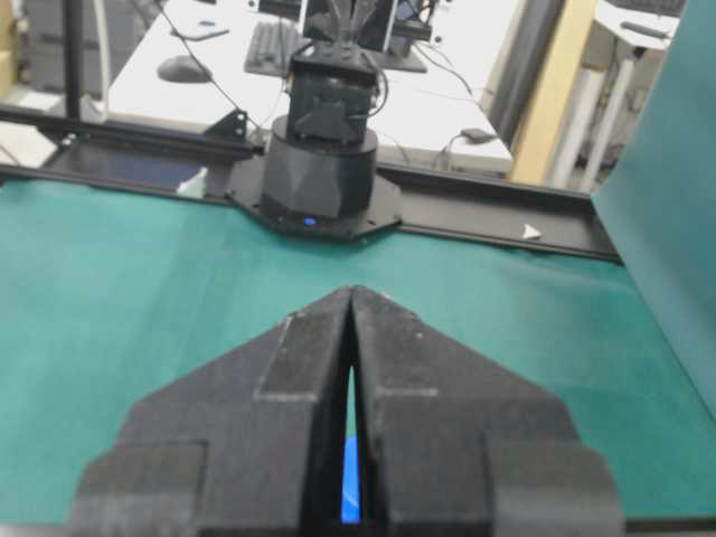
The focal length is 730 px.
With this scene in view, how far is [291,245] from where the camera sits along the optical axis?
2.278ft

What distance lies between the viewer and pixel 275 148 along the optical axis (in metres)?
0.68

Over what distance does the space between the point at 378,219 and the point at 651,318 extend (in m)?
0.27

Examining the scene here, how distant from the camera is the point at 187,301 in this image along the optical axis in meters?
0.59

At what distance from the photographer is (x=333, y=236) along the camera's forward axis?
695 mm

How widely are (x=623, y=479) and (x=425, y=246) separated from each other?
0.32 metres

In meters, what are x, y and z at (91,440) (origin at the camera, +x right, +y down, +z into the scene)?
(-0.161, 0.099, 0.446)

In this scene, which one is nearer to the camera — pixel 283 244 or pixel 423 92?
pixel 283 244

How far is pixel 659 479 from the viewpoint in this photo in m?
0.48

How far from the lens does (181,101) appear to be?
3.419 ft

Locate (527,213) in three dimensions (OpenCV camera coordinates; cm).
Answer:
(20.1, -7.6, 83.9)

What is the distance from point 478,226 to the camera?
0.79 m

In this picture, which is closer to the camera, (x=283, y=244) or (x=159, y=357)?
(x=159, y=357)

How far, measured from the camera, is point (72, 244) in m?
0.64

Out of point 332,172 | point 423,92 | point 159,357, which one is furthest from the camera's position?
point 423,92

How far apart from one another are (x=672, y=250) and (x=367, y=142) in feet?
0.95

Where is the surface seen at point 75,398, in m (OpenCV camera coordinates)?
(-0.182, 0.079, 0.476)

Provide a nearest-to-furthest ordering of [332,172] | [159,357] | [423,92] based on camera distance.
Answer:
1. [159,357]
2. [332,172]
3. [423,92]

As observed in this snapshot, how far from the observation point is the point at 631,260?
2.361 feet

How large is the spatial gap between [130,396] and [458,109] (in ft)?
2.84

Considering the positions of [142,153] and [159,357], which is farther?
[142,153]

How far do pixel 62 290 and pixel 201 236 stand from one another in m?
0.15

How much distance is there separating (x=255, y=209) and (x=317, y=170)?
81 millimetres
